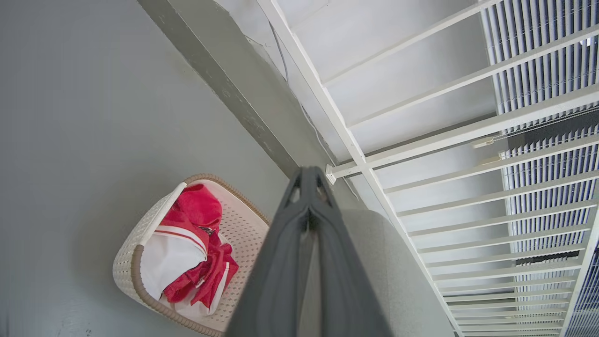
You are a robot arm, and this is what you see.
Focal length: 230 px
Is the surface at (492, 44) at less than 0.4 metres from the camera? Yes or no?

No

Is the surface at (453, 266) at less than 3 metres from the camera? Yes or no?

Yes

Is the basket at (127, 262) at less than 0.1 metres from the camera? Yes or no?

No

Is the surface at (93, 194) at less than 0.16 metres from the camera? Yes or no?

No

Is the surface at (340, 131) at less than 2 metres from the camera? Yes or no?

Yes

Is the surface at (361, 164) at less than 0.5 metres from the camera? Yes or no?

No

